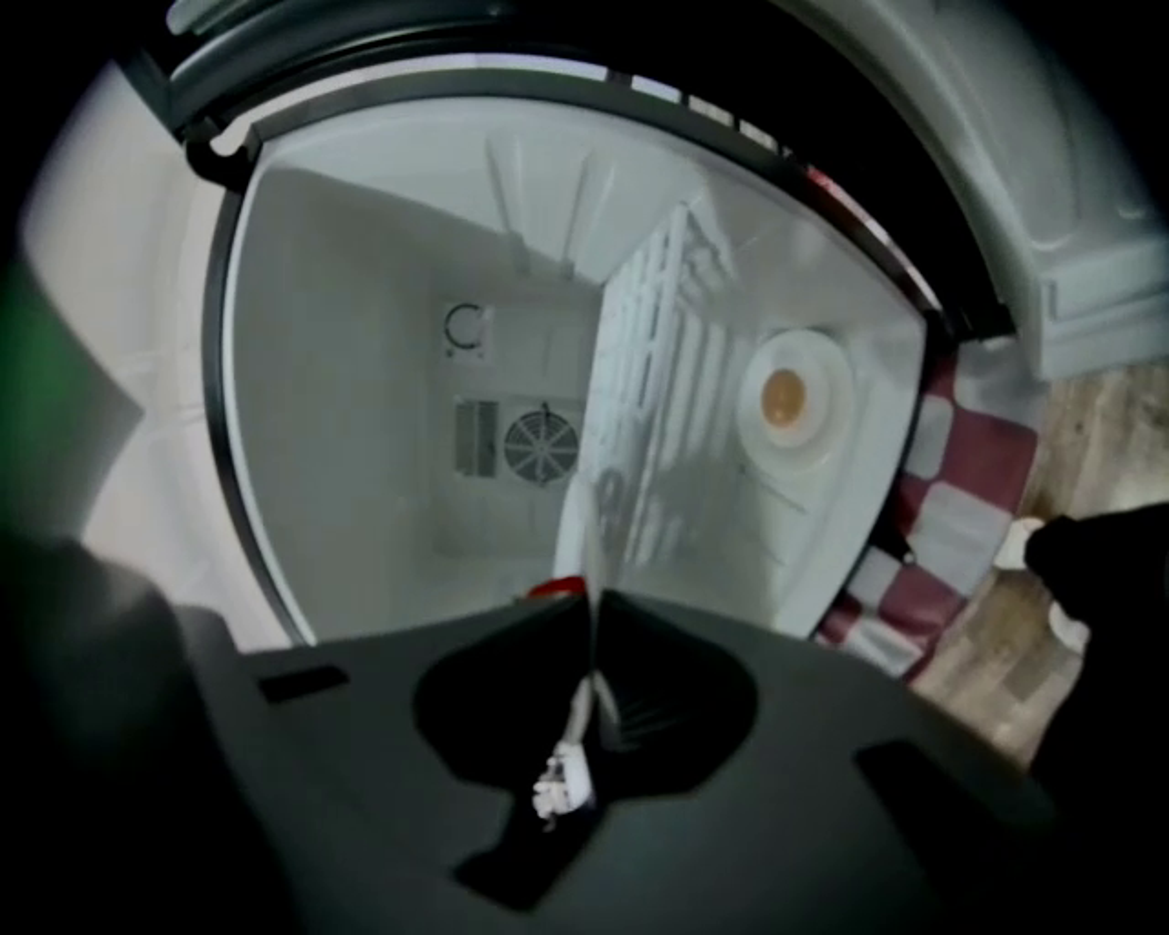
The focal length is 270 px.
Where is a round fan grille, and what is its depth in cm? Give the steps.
Pixel: (541, 446)
Opposite edges: (515, 473), (565, 423)
Size in pixels = √((565 − 515)² + (473 − 423)²) = 71 px
Physical size ≈ 7.9 cm
Distance = focal length × physical size ÷ size in pixels = 270 × 7.9 ÷ 71 = 30.0 cm
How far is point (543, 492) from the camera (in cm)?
32.2
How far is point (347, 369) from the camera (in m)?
0.138
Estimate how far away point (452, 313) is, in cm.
23.9
